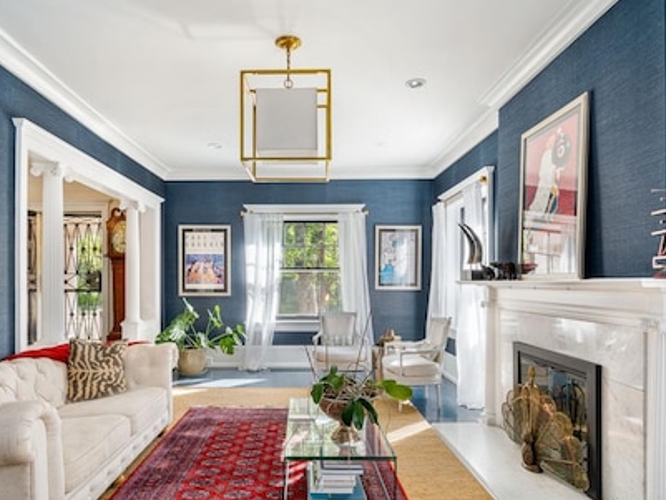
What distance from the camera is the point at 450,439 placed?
3723mm

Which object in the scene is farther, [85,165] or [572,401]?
[85,165]

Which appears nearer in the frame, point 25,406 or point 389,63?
point 25,406

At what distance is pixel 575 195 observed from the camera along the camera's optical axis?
3.08 metres

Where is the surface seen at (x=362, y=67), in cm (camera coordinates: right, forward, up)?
(21, 379, 134)

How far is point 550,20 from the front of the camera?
3.21m

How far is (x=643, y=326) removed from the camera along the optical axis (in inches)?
93.8

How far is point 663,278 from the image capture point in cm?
227

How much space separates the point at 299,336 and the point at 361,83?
157 inches

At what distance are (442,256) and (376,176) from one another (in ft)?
5.30

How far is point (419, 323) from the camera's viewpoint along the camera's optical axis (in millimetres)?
7044

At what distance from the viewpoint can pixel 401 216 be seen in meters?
7.14

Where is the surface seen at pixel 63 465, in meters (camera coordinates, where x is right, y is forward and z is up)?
(-1.30, 2.24, -1.04)

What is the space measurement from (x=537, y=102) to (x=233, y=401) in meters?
3.88

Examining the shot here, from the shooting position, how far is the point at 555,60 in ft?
11.4

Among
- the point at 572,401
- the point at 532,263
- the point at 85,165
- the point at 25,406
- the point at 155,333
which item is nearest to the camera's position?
the point at 25,406

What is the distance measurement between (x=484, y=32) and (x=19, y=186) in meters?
3.39

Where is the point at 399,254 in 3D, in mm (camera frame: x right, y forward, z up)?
(942, 7119, -91)

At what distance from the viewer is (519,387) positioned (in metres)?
3.53

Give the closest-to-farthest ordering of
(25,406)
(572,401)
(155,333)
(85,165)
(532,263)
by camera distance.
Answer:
(25,406) → (572,401) → (532,263) → (85,165) → (155,333)

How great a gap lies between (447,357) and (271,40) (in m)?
4.43

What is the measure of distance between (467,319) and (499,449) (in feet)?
5.28
